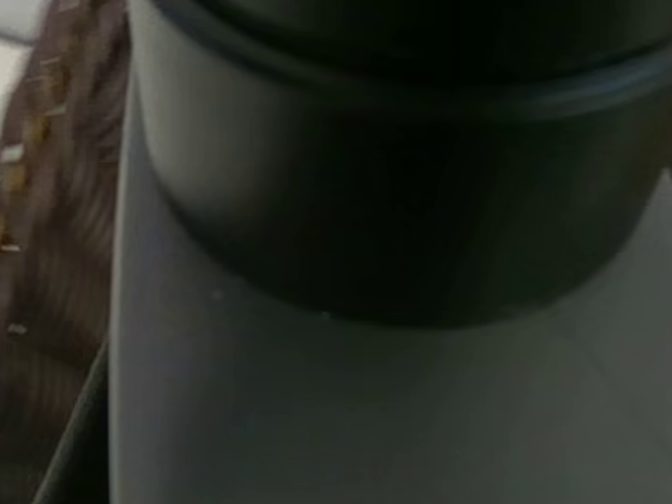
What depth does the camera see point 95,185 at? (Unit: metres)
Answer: 0.200 metres.
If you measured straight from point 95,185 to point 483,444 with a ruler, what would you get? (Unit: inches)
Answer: 6.1 inches.
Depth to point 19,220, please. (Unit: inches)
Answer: 6.9 inches.
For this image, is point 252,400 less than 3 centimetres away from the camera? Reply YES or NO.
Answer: NO.
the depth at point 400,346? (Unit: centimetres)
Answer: 6.4 centimetres.
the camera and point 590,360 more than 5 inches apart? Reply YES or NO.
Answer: NO.
